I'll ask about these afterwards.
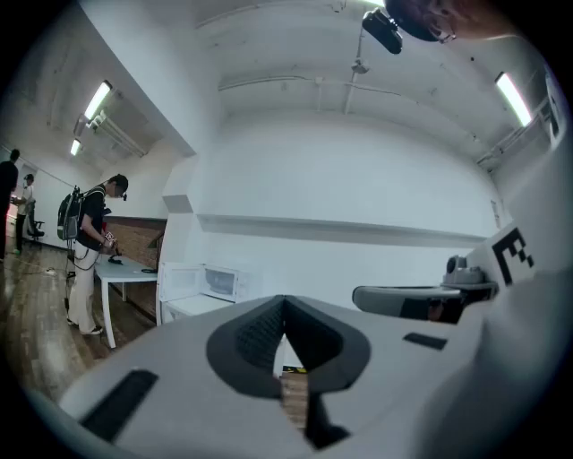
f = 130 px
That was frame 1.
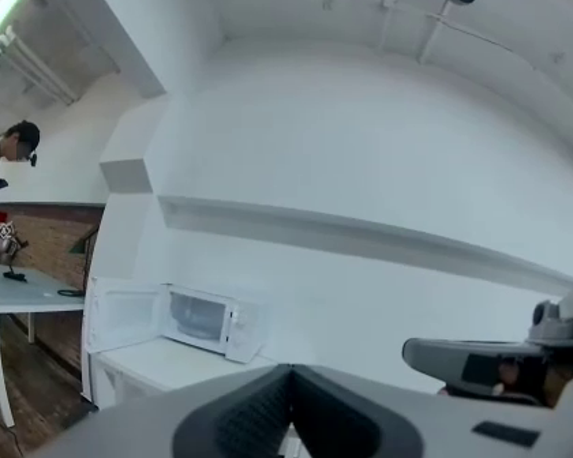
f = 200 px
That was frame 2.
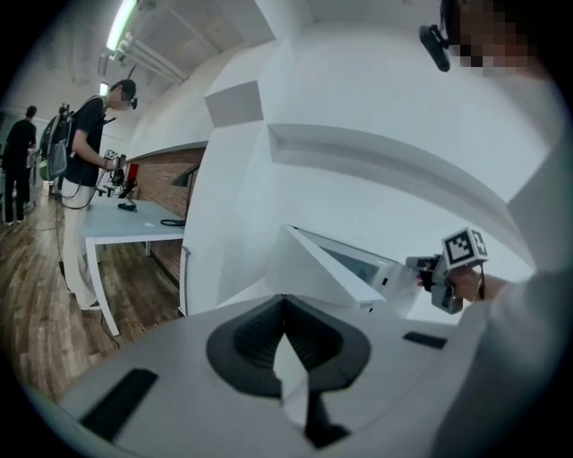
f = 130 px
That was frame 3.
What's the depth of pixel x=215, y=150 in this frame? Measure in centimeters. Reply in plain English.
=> Looks like 67.8 cm.
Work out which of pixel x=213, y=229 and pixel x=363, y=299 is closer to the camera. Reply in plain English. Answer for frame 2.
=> That would be pixel x=363, y=299.
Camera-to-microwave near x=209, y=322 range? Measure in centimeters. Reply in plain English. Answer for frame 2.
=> About 94.6 cm from the camera.
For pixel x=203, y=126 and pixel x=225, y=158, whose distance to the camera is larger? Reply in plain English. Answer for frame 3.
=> Pixel x=203, y=126, I'd say.
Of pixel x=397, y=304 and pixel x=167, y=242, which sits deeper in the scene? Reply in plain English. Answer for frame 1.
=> Pixel x=167, y=242 is further away.
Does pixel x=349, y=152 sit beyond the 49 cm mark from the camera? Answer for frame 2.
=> Yes.
